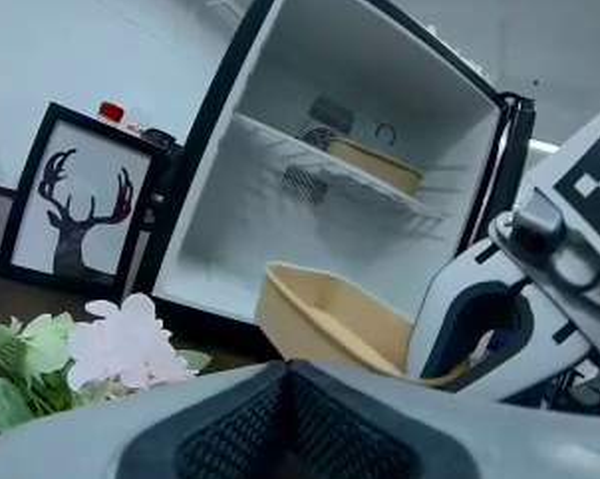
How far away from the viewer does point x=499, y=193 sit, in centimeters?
Approx. 39.7 centimeters.
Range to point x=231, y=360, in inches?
Approx. 13.3 inches.
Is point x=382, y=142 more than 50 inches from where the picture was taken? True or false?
False.
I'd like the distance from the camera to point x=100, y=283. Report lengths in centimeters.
Approx. 32.5 centimeters.
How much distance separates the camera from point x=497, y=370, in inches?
Approx. 5.3 inches.
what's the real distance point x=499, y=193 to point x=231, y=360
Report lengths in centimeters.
Approx. 43.4 centimeters.
